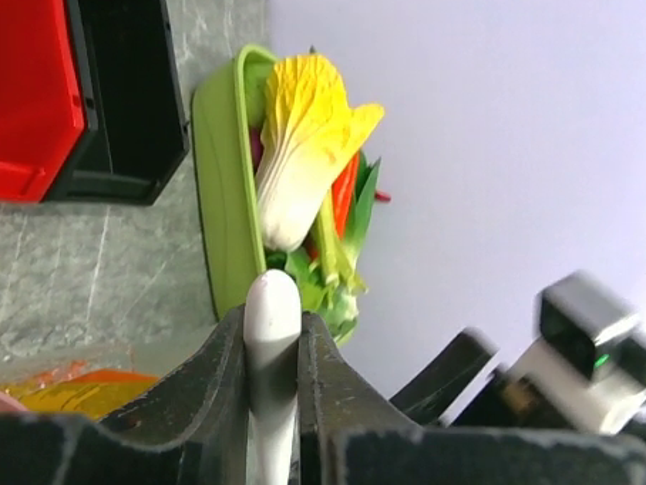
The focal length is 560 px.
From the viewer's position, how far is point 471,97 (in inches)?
32.05

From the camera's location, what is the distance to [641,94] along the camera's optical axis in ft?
2.42

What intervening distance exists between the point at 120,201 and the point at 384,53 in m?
0.55

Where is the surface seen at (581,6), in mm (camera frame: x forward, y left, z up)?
(767, -348, 319)

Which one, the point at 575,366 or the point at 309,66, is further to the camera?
the point at 309,66

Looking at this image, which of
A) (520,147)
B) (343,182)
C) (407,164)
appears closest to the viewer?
(343,182)

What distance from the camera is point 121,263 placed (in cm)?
47.8

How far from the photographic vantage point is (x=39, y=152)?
13.81 inches

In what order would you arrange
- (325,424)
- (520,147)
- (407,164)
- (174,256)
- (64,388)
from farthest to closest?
(407,164)
(520,147)
(174,256)
(64,388)
(325,424)

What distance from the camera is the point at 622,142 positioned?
0.74 m

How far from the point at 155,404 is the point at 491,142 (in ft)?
2.58

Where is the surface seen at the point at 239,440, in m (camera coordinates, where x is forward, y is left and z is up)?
(0.104, 0.016, -0.037)

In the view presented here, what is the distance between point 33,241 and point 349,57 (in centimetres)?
61.9

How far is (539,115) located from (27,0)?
651 mm

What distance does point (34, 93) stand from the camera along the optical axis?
0.35 meters

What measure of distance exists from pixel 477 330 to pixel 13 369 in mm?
613

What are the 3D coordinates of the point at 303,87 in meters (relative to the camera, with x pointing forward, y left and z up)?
(0.579, 0.020, 0.160)

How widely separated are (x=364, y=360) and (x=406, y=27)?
0.51m

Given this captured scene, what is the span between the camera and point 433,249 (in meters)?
0.82

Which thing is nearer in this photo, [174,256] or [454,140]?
[174,256]

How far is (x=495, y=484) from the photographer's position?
3.2cm

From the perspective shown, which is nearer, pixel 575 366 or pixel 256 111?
pixel 575 366

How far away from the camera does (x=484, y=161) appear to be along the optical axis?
2.638ft
